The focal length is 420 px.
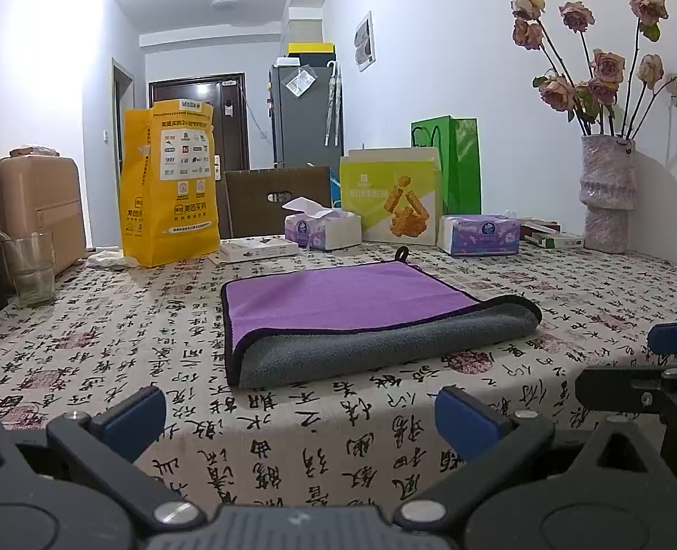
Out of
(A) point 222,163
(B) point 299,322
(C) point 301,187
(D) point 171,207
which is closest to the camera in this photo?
(B) point 299,322

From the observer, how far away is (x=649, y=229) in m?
0.73

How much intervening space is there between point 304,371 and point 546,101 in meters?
0.67

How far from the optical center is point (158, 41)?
4.08m

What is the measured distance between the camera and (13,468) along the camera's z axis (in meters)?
0.05

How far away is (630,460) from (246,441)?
0.762 ft

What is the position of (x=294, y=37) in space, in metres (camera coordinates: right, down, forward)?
(-0.387, -2.369, 3.717)

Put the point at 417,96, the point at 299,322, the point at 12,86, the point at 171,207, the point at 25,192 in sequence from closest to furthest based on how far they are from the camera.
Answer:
the point at 299,322 < the point at 25,192 < the point at 171,207 < the point at 417,96 < the point at 12,86

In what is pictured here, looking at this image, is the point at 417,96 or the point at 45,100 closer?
the point at 417,96

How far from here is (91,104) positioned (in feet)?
8.69

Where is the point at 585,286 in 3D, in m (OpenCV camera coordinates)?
(0.357, 0.014, 0.536)

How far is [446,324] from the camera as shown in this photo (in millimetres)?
365

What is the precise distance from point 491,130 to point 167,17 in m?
4.00

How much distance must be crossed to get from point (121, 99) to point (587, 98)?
433.1cm

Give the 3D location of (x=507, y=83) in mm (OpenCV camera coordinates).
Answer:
(557, -616, 1194)

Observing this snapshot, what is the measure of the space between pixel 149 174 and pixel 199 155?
10.2 cm

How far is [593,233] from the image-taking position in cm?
76.8

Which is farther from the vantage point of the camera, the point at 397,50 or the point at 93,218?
the point at 93,218

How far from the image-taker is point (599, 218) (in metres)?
0.75

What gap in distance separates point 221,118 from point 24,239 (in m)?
4.70

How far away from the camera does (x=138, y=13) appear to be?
3373 mm

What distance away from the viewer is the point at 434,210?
2.674 ft

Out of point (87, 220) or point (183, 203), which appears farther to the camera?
point (87, 220)
